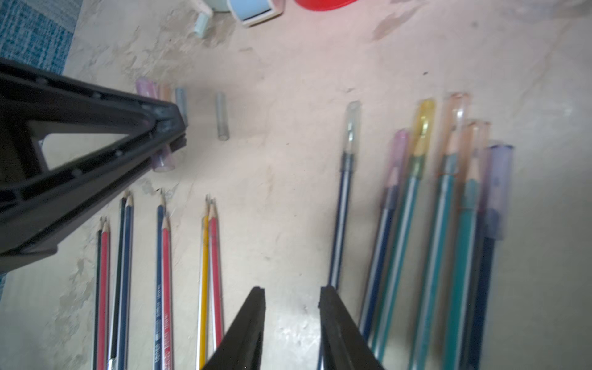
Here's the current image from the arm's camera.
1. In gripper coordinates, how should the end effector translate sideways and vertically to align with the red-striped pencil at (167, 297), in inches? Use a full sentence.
The alignment correction needed for the red-striped pencil at (167, 297) in the gripper's frame is 4.5 in to the left and 3.2 in down.
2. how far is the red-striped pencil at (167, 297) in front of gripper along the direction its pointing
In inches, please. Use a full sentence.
Measured along the approach axis, the fingertips are short of the red-striped pencil at (167, 297) by 2.4 in.
